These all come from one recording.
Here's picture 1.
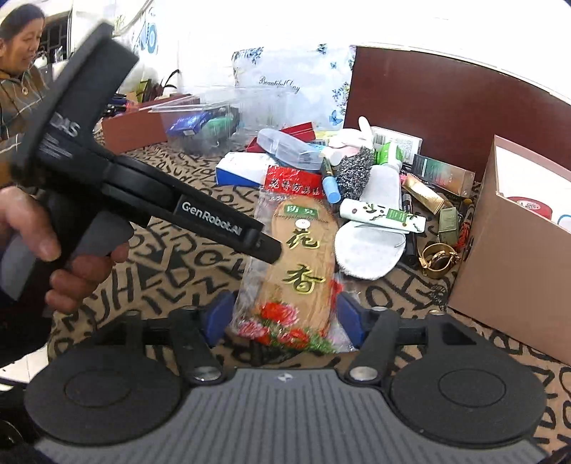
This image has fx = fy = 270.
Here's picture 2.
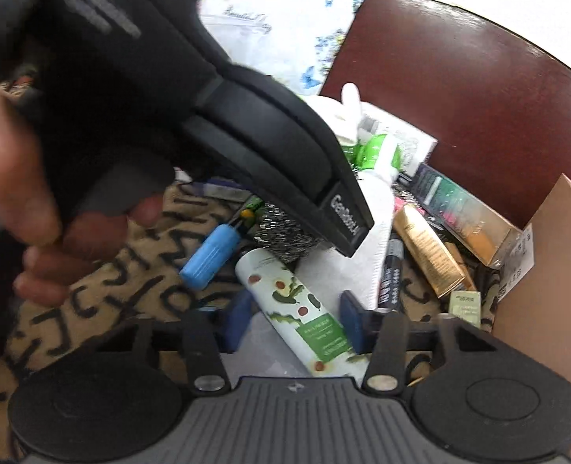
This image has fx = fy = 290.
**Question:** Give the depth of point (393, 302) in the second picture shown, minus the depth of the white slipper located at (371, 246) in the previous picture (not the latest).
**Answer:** -9.6 cm.

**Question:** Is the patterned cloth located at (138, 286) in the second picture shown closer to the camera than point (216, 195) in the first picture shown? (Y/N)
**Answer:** Y.

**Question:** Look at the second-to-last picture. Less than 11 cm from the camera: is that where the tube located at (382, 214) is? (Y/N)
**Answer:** N.

